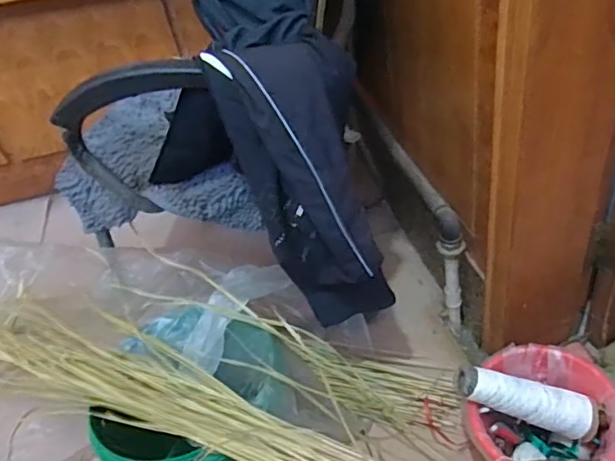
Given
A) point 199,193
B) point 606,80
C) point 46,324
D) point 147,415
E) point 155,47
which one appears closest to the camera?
point 606,80

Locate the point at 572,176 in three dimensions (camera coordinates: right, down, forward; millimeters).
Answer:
(398, -81, 747)

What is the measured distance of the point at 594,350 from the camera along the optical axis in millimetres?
977

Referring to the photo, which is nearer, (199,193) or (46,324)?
(199,193)

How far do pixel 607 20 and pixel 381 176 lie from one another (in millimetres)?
836

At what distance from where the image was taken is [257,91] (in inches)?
27.68

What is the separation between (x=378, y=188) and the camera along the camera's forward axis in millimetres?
1424

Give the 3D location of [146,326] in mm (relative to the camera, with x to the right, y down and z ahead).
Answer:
(-244, 148, 909)

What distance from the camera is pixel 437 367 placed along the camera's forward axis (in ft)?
3.511

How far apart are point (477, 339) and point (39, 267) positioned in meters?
0.890

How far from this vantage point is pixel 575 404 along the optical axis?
770 millimetres

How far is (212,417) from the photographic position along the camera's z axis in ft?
2.453

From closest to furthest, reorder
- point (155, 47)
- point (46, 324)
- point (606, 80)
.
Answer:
1. point (606, 80)
2. point (46, 324)
3. point (155, 47)

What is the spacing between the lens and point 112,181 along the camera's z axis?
85.5 cm

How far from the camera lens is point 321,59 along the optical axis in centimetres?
72.4

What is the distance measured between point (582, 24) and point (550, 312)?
55.5 centimetres

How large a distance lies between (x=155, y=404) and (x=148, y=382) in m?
0.040

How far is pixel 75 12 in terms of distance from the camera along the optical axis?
5.141ft

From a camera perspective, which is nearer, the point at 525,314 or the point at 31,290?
the point at 525,314

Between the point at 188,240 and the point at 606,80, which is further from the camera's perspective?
the point at 188,240

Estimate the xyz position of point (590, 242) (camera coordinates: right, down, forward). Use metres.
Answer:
(0.499, 0.023, 0.876)

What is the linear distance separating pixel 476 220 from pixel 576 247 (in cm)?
17.5

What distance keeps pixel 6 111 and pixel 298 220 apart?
1209 mm
